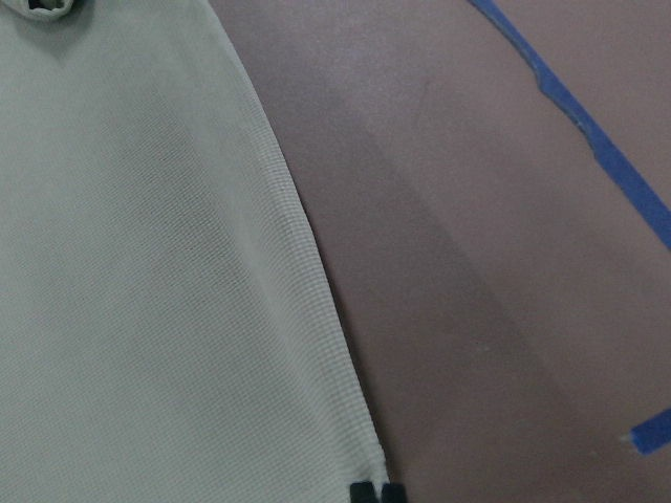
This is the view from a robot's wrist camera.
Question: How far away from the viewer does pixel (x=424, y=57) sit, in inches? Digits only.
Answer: 9.4

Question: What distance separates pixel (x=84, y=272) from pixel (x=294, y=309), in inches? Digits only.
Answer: 4.9

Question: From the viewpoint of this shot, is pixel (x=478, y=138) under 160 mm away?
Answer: No.

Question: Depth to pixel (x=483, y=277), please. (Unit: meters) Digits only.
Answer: 0.209

